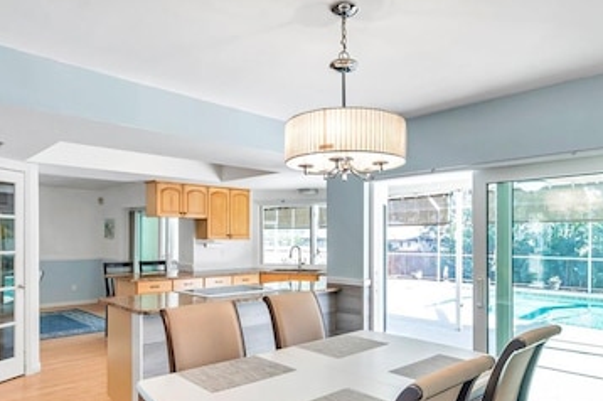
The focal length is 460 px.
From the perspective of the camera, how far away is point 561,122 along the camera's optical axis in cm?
299

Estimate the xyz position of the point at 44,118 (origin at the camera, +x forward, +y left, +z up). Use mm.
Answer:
(2638, 1466, 457)

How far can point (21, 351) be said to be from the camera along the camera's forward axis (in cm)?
422

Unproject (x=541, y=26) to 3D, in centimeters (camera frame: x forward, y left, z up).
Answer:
(220, -111, 80)

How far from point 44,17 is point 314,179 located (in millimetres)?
4100

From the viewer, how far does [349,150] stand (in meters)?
1.84

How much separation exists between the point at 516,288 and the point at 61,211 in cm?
747

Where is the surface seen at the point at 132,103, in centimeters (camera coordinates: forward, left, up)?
(287, 105, 59)

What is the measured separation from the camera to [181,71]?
2.72 meters

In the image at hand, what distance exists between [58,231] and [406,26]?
24.8 feet

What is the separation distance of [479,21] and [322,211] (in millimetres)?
4961

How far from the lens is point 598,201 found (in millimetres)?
2988

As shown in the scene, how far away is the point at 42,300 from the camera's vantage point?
768 centimetres

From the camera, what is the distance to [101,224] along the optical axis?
842cm

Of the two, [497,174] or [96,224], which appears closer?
[497,174]

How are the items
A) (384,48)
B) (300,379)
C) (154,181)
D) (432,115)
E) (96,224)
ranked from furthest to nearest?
(96,224), (154,181), (432,115), (384,48), (300,379)

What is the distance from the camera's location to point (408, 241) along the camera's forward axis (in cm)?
477

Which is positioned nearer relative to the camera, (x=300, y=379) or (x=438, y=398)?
(x=438, y=398)

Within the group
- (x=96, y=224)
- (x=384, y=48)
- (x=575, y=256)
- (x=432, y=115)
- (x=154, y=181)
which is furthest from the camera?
(x=96, y=224)

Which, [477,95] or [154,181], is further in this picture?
[154,181]

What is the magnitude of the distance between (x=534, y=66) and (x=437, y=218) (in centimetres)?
209

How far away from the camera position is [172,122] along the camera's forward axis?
307cm

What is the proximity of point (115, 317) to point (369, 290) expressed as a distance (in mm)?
2123
